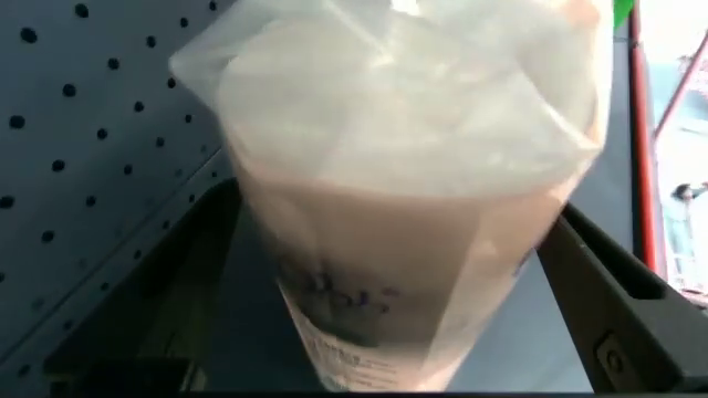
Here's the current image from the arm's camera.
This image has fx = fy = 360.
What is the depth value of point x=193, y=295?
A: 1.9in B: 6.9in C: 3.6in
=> C
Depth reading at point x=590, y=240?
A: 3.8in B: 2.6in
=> A
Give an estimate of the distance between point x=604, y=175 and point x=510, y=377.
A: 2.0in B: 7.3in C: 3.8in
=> B
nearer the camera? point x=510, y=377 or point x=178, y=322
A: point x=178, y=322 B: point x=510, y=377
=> A
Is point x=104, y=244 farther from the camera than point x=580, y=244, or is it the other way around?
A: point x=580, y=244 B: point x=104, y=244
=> B
